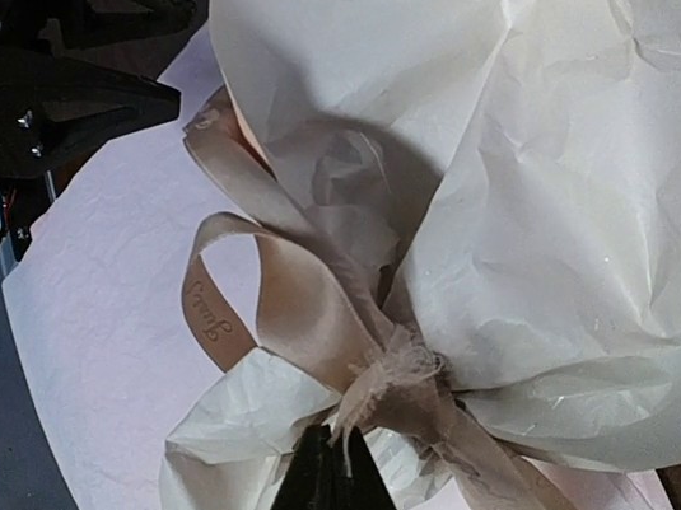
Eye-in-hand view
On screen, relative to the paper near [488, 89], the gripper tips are lower.
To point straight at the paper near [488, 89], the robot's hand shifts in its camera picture up.
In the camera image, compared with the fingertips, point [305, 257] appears higher.
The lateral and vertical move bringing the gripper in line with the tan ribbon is 0.3 cm to the left and 2.3 cm up.
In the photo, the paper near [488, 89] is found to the right of the gripper.
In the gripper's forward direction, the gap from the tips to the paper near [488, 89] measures 6.2 cm.
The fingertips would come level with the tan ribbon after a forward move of 1.9 cm.
